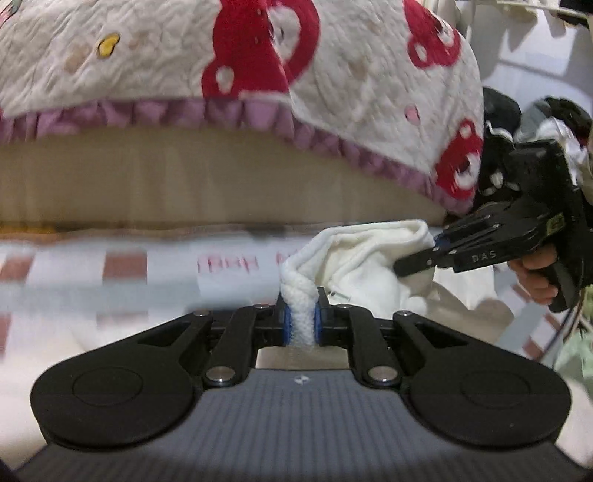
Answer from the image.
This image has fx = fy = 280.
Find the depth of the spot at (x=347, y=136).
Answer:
Looking through the camera, the spot at (x=347, y=136) is about 0.512 m away.
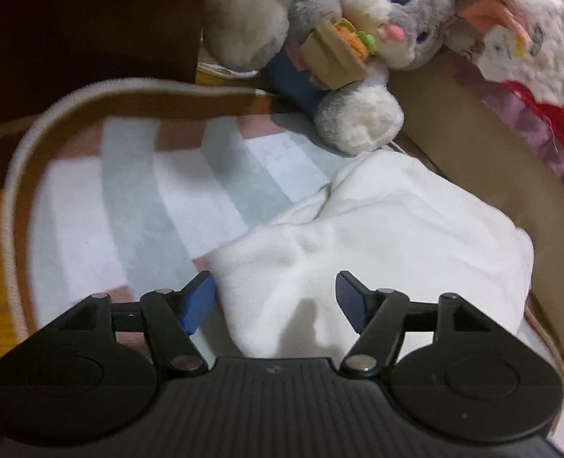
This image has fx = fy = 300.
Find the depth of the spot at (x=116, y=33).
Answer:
Looking through the camera, the spot at (x=116, y=33) is about 0.187 m away.
